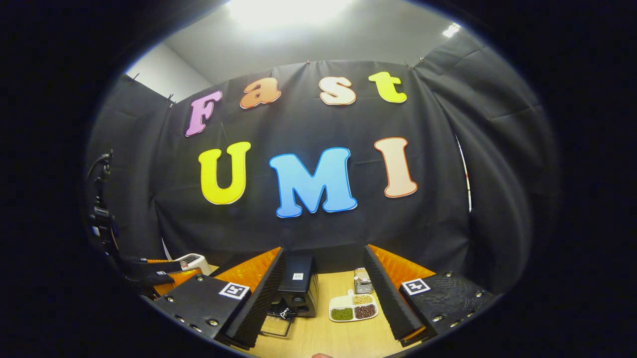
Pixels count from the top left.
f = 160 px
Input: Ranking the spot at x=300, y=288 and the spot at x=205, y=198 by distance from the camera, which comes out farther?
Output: The spot at x=205, y=198
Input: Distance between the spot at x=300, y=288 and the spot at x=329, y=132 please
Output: 0.650 m
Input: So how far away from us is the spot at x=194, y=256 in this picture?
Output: 0.497 m
